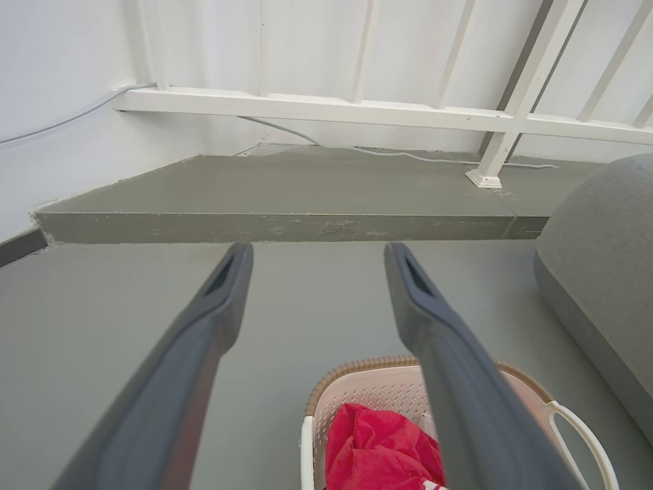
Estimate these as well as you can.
Kindly provide the distance between the white railing at [349, 113] and the laundry basket at [362, 388]. In inches, please.
=> 20.5
Looking at this photo, would you say the raised grey step at [293, 225] is nearer to the camera than the laundry basket at [362, 388]?
=> no
Quick one: pixel [647, 277] or the white railing at [349, 113], which is farther out from the camera?
=> white railing at [349, 113]
Tell me the distance between pixel [28, 268] and the raised grey step at [293, 225]. In inches, please.
=> 19.4
As seen in the photo, which lies farther from the camera: pixel [568, 251] or pixel [364, 462]?
=> pixel [568, 251]
